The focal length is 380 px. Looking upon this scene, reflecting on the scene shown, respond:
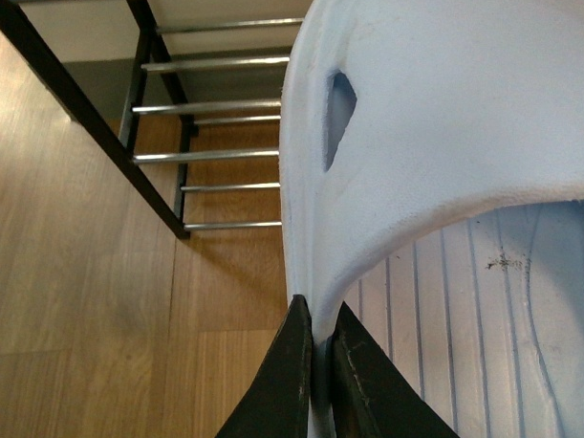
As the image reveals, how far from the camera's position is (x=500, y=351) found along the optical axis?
0.150m

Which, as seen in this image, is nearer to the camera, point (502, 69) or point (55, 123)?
point (502, 69)

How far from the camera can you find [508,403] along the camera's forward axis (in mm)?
144

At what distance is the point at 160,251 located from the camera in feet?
1.984

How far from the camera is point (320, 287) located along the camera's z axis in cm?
8.2

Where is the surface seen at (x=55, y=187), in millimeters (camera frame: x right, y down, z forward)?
(-411, -54, 654)

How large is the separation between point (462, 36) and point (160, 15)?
0.466 m

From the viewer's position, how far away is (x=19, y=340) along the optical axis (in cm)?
55.3

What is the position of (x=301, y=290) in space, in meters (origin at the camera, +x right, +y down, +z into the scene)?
(0.002, 0.017, 0.091)

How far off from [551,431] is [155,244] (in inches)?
22.32

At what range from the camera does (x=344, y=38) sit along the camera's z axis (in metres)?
0.101

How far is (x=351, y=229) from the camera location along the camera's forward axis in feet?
0.242

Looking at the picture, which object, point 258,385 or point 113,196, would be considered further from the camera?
point 113,196

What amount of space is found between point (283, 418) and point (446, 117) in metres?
0.059

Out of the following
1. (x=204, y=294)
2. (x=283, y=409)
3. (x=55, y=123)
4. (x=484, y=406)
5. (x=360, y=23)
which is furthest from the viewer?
(x=55, y=123)

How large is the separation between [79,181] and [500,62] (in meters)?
0.718

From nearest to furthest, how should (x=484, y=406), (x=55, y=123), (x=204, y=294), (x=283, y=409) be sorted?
1. (x=283, y=409)
2. (x=484, y=406)
3. (x=204, y=294)
4. (x=55, y=123)

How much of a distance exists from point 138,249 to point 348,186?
1.937 feet

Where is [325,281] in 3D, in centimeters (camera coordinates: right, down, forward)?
(0.7, 1.3, 8.0)

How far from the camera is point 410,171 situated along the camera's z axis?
0.068 metres

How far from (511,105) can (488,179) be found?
0.052 feet

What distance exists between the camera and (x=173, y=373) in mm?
532

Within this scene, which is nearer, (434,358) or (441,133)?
(441,133)
